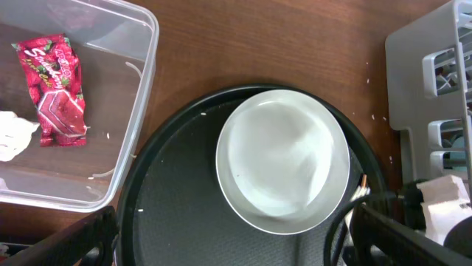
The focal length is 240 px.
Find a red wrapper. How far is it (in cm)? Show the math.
Location: (57, 89)
Opposite edges: (42, 38), (72, 145)
Apparent span = √((72 - 42)² + (145 - 38)²) = 111 px
Actual span ≈ 13.0 cm
Distance from the camera = focal length · actual span / apparent span = 240 · 13.0 / 111 = 28.1 cm
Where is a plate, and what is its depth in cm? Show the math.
Location: (284, 170)
Opposite edges: (283, 89), (283, 234)
Apparent span = 234 - 89 = 145 px
Actual span ≈ 18.9 cm
Distance from the camera = focal length · actual span / apparent span = 240 · 18.9 / 145 = 31.3 cm
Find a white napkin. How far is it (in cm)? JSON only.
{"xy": [11, 137], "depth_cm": 25.3}
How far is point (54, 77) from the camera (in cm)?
27.5
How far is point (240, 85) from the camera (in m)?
0.316
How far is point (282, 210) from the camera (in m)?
0.320
